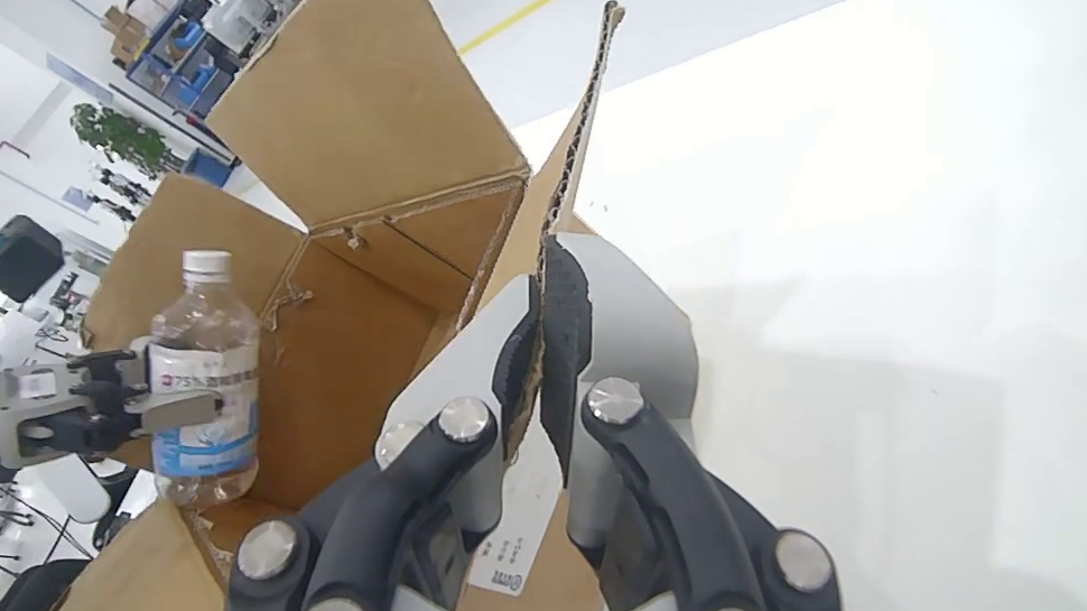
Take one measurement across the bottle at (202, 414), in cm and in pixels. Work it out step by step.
Real size: about 18.2 cm
Opposite edges: (202, 508), (204, 250)
Size in pixels = sqrt((204 - 202)^2 + (508 - 250)^2) = 258 px
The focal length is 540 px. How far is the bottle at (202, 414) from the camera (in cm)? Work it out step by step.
Depth = focal length * real size / size in pixels = 540 * 18.2 / 258 = 38.1 cm
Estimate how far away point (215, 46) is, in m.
4.866
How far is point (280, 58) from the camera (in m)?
0.311
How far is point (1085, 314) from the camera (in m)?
0.208
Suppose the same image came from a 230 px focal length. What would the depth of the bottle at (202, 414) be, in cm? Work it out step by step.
Depth = focal length * real size / size in pixels = 230 * 18.2 / 258 = 16.2 cm
